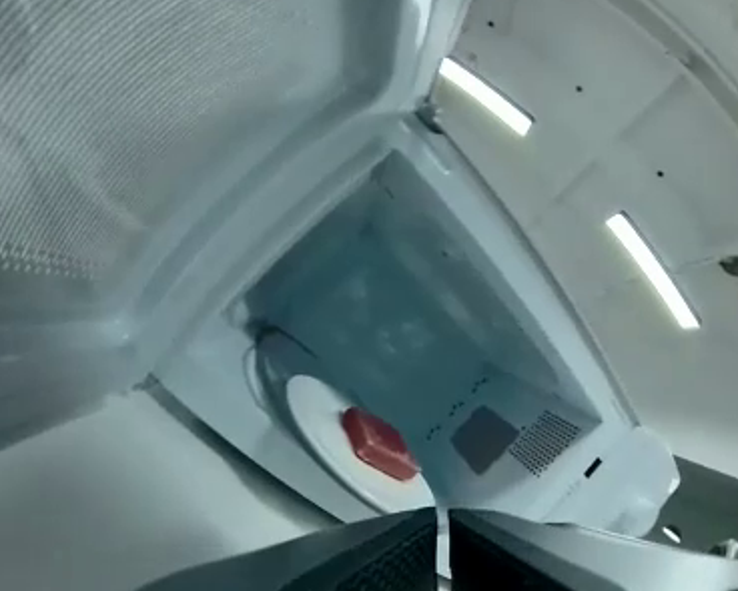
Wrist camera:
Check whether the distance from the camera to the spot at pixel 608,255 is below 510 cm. Yep.
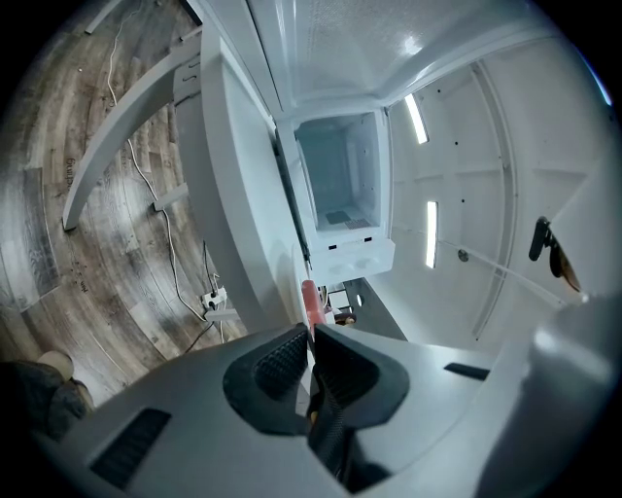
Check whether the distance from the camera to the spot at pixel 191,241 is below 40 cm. Nope.
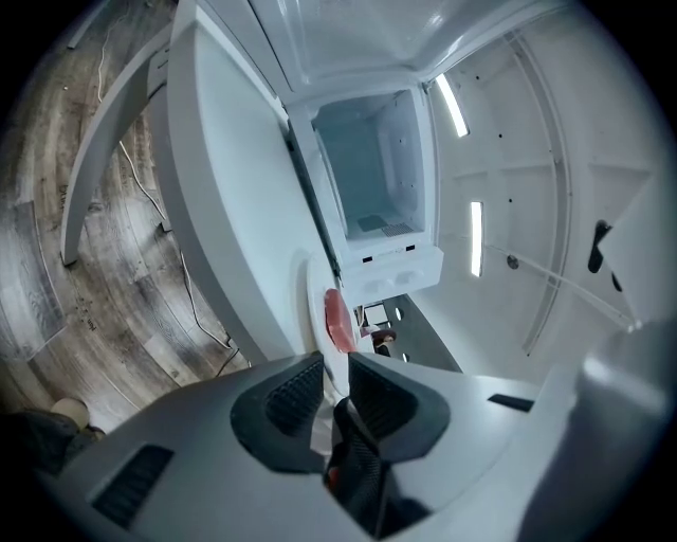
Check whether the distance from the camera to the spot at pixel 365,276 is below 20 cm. Nope.
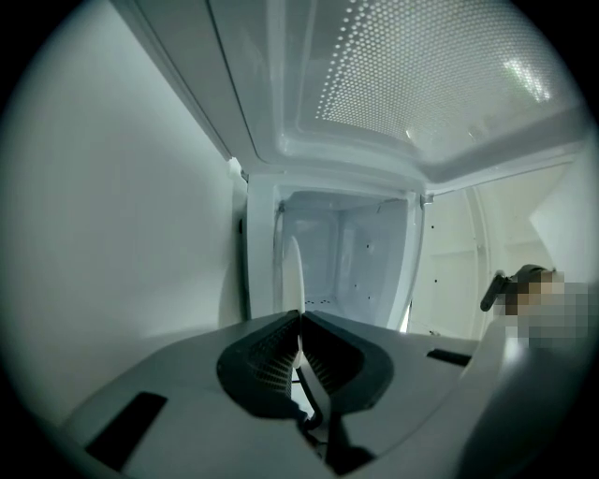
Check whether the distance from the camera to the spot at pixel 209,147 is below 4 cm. Nope.
